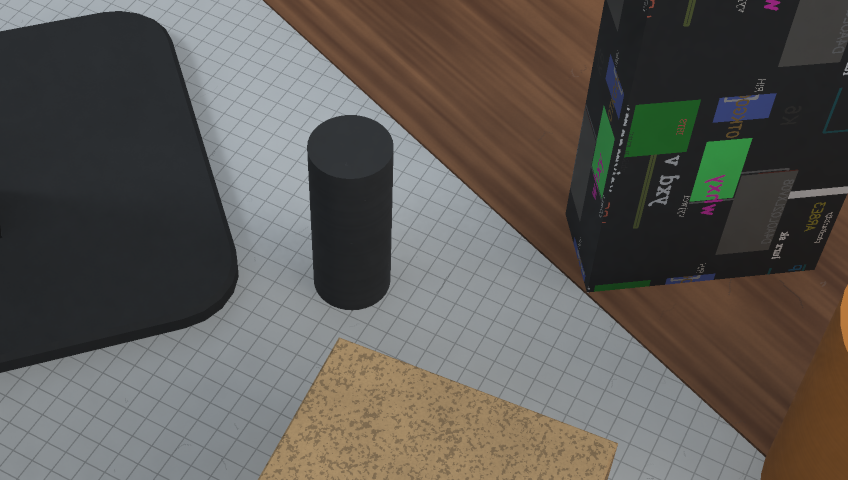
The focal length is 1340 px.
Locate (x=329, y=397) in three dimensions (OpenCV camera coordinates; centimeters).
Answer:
(-3.0, 4.9, 41.9)

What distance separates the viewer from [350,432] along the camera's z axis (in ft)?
1.351

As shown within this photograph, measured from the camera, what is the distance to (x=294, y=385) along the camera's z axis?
0.479m

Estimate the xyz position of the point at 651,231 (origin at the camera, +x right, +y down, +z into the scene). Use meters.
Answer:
(0.082, -0.003, 0.482)

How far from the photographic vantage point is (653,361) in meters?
0.491

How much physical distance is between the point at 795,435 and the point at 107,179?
274 mm

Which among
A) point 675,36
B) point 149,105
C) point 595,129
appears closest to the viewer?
point 675,36

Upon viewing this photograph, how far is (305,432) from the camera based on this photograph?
1.349 feet

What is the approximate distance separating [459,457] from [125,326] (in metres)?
0.143

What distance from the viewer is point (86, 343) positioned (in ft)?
1.571

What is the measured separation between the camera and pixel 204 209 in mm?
515

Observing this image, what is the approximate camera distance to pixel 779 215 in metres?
0.486

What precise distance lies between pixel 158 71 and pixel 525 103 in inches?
6.09

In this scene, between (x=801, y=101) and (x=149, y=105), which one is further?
(x=149, y=105)

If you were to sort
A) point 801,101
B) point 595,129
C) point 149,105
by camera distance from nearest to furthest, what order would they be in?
point 801,101 < point 595,129 < point 149,105

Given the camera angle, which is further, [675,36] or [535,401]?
[535,401]

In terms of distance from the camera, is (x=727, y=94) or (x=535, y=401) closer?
(x=727, y=94)

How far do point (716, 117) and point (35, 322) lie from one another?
0.248 metres

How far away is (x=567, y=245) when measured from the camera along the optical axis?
52.1 centimetres

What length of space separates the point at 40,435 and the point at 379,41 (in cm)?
22.9

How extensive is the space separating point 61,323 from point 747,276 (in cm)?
25.7

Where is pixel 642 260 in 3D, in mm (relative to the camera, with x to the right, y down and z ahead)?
(81, 8, 496)

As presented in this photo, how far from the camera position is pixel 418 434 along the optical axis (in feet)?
1.352
